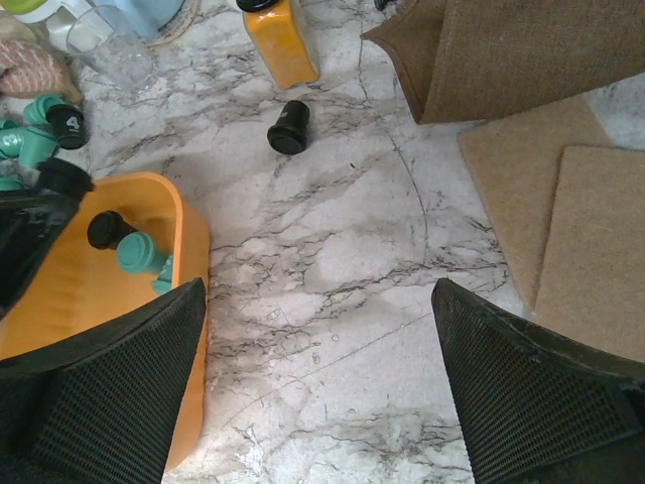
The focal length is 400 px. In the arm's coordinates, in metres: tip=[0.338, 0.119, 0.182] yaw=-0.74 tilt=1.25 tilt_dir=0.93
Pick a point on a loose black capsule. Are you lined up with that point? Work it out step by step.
Loose black capsule: at (288, 126)
Spot straight below the gripper: (379, 342)
Gap right in the image ≈ -0.061 m
Gap up in the image ≈ 0.177 m
Image right, in the arm's axes = (cos(yaw), sin(yaw)) = (cos(-0.74), sin(-0.74)) = (0.738, -0.674)
Image up, in the arm's axes = (-sin(yaw), cos(yaw)) = (0.674, 0.738)
Move = gap right × image right + gap up × image up = -0.061 × (0.738, -0.674) + 0.177 × (0.674, 0.738) = (0.074, 0.172) m
New position = tip + move = (0.338, 0.119) + (0.074, 0.172) = (0.412, 0.291) m
Length of the move = √(0.074² + 0.172²) = 0.187 m
Lined up (within 0.02 m)? 0.187 ≥ 0.02, so no
